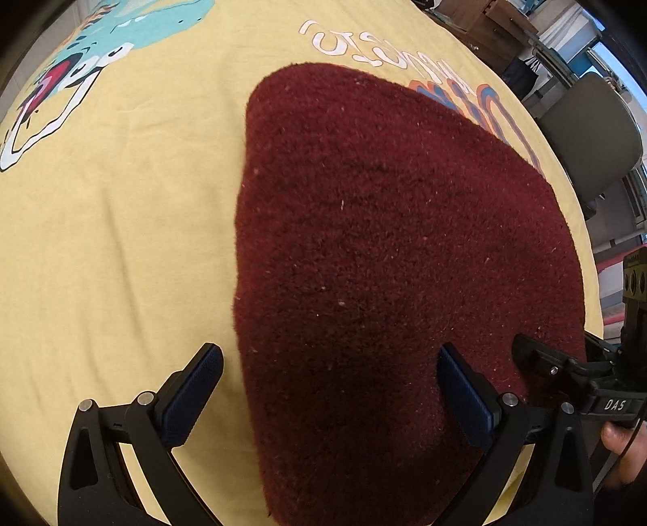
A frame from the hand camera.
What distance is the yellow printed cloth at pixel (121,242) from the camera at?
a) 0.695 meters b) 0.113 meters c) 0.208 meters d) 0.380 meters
b
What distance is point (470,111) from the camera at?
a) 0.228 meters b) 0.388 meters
a
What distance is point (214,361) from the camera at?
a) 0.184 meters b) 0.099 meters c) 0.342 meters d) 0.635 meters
b
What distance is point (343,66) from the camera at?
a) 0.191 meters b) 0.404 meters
a
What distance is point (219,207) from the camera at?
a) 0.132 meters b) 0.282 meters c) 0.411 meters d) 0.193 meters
a
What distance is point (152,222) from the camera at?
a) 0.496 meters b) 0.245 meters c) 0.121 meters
c
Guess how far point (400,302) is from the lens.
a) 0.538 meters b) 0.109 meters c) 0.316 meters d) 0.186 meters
b
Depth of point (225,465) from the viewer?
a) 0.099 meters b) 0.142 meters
a
